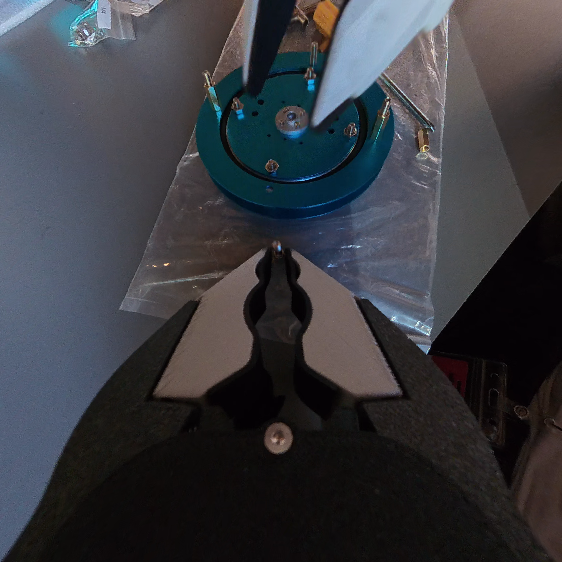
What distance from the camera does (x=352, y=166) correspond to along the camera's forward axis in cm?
14.1

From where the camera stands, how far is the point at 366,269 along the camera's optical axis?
15.2 cm

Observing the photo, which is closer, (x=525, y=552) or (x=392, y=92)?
(x=525, y=552)

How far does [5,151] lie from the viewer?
191mm

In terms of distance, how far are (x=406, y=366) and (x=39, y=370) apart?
0.191 meters

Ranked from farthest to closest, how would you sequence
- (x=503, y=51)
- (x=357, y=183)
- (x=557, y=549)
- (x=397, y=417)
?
(x=503, y=51), (x=557, y=549), (x=357, y=183), (x=397, y=417)

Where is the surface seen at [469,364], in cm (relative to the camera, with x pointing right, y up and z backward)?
(18.0, -7.9, -24.1)

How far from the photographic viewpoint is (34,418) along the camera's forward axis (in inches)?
5.52

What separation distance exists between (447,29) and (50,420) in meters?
0.387

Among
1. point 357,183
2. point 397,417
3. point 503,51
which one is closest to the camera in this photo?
point 397,417

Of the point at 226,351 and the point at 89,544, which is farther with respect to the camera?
the point at 226,351

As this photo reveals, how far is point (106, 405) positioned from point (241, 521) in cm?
4.2

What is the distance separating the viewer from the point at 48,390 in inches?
5.65

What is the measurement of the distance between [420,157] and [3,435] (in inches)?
11.71

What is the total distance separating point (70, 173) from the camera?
18.3 cm

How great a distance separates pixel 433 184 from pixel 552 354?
20.3 cm

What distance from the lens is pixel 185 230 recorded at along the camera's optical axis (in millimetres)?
165

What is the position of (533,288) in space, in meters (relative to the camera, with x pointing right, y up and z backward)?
(0.262, -0.007, -0.261)

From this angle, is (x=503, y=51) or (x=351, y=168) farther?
(x=503, y=51)

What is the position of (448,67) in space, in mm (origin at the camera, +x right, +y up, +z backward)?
(129, 165, -189)

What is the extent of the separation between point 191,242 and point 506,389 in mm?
284

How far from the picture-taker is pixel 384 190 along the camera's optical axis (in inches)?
6.50

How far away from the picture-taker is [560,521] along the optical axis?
0.562 ft
